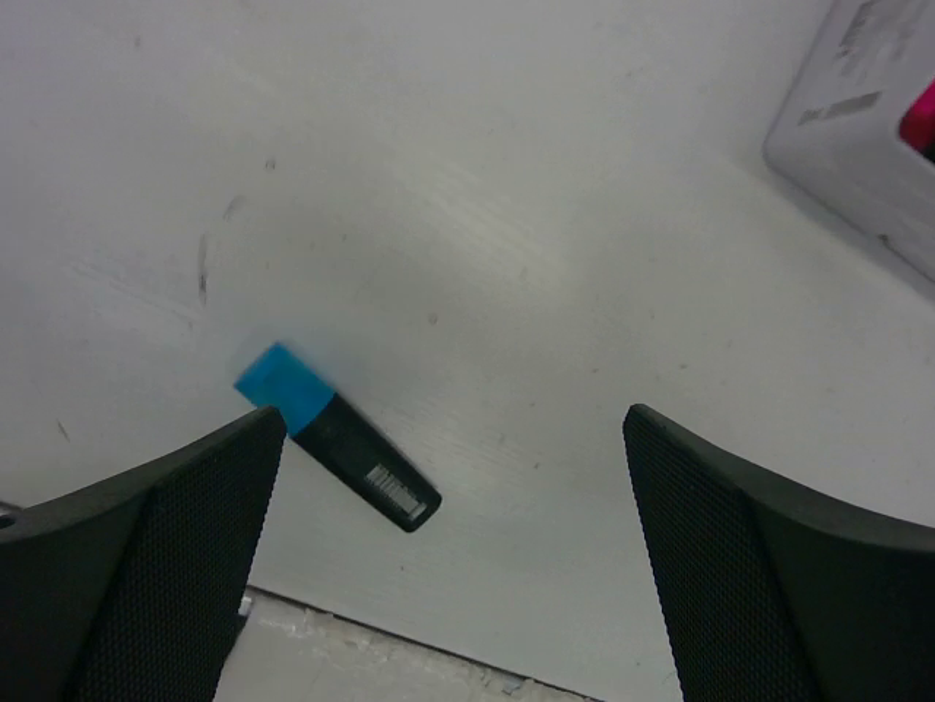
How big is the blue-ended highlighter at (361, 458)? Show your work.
True size ≈ 10.3 cm
Edges: (255, 362), (427, 518)
Size in pixels = √((427 - 255)² + (518 - 362)²) = 232 px
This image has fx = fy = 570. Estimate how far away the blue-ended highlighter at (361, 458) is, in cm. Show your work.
Distance = focal length × true size / size in pixels = 570 × 10.3 / 232 = 25.3 cm
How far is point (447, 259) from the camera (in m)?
0.253
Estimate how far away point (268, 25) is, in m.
0.218
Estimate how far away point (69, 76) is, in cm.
20.5
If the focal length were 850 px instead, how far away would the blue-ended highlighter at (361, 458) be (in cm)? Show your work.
Distance = focal length × true size / size in pixels = 850 × 10.3 / 232 = 37.7 cm
